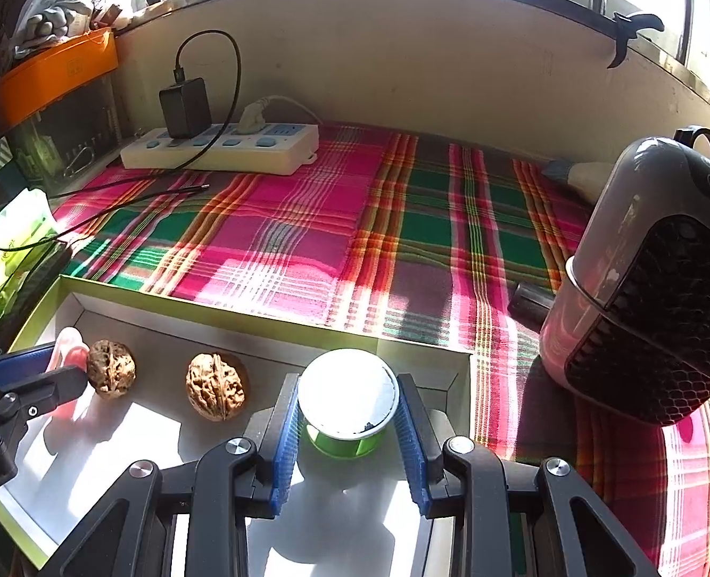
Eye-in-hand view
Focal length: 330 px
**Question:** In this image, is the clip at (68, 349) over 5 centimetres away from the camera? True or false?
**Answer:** true

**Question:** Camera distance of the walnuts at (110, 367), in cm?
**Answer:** 12.0 centimetres

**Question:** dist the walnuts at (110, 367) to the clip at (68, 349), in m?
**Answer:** 0.024 metres

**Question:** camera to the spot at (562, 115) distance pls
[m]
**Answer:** 0.285 metres

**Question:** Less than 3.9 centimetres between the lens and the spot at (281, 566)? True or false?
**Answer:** false

